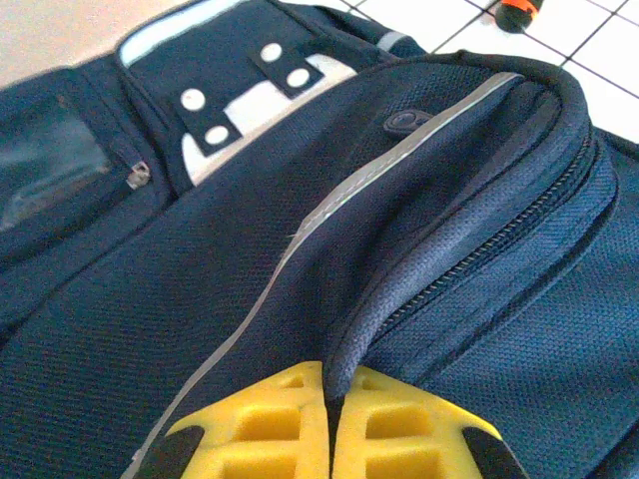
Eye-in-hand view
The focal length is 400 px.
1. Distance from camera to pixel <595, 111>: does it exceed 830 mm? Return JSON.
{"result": false}
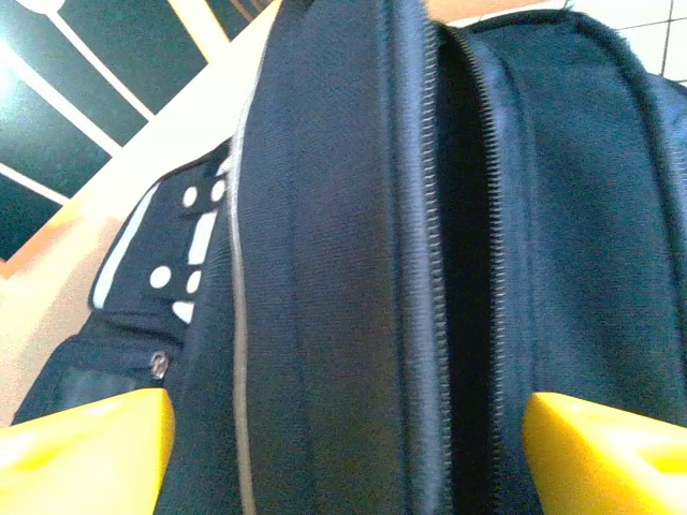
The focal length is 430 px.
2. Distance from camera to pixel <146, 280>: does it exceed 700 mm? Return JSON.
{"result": false}
